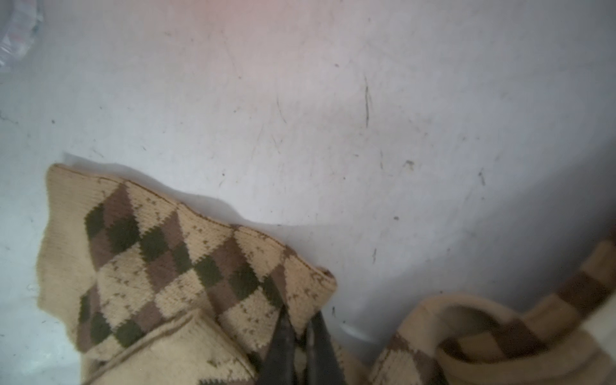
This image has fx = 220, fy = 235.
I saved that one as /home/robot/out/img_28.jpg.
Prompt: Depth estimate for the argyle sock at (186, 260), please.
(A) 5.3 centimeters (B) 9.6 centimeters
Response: B

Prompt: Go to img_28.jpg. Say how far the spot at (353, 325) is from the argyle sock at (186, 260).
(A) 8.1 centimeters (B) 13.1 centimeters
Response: A

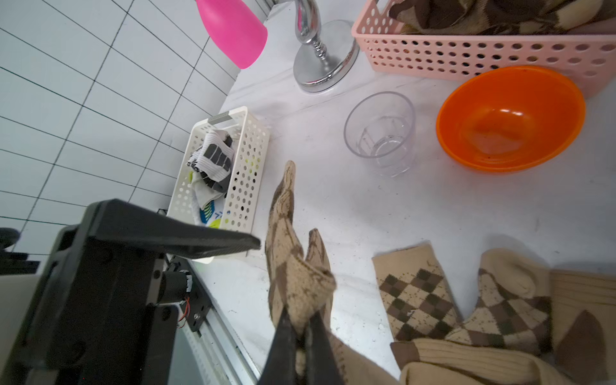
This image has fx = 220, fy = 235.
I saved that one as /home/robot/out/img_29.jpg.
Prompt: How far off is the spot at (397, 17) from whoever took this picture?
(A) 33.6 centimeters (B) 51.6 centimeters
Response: A

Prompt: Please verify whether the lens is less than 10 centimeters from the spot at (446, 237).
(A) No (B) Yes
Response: A

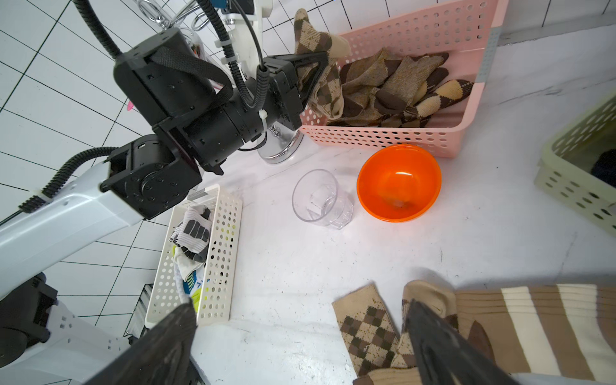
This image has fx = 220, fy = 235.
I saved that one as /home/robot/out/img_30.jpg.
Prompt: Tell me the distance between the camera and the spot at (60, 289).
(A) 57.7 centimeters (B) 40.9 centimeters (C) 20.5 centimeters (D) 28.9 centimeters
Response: A

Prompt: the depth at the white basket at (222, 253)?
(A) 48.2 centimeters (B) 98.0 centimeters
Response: A

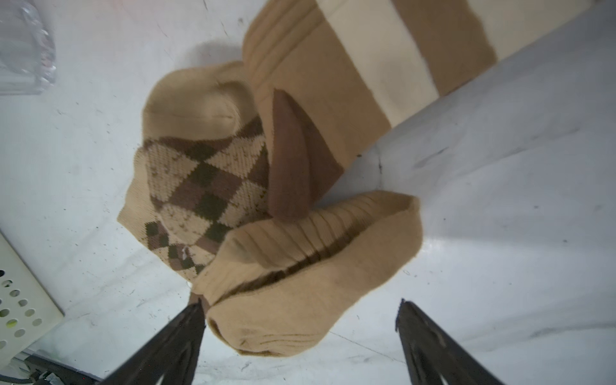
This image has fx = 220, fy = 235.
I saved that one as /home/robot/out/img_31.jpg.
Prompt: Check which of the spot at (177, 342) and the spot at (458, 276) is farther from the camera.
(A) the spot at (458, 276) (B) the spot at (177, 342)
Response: A

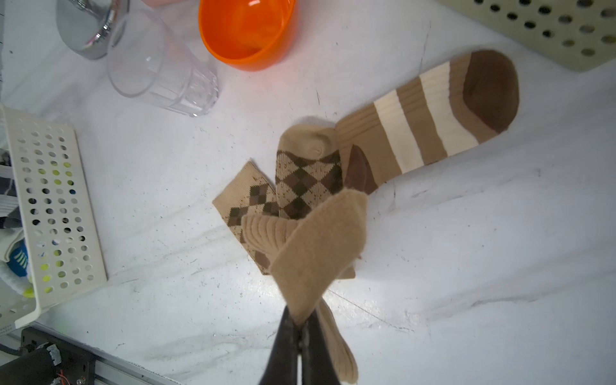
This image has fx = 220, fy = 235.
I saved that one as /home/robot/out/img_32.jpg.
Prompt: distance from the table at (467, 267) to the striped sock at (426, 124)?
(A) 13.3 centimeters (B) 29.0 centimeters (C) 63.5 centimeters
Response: A

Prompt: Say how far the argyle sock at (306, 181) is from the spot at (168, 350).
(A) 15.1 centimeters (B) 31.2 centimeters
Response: B

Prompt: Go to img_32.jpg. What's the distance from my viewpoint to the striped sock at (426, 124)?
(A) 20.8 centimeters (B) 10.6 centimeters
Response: A

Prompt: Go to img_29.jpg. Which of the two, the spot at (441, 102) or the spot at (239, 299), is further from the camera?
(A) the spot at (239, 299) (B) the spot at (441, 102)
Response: A

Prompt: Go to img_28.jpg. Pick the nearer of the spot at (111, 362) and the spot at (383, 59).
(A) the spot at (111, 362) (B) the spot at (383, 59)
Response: B

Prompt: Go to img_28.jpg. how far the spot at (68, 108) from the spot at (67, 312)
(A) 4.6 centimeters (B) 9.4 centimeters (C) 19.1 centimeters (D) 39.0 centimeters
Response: B

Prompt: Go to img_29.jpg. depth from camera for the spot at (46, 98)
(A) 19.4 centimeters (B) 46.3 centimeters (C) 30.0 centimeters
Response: B

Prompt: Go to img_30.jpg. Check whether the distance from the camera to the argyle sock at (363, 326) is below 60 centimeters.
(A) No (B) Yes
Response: B

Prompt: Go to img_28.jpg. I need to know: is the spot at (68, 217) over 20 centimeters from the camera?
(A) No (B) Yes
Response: A

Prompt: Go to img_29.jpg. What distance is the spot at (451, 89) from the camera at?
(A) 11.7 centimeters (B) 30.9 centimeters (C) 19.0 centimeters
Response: B

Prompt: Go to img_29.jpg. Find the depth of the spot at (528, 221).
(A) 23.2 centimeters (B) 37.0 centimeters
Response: A

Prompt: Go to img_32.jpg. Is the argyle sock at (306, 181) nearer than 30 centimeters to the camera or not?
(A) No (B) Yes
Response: B

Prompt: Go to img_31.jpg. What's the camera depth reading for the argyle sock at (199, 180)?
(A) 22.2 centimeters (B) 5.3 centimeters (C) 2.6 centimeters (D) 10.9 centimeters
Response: D

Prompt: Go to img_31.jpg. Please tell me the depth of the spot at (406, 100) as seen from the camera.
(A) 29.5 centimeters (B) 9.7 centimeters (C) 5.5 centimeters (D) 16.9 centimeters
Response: B

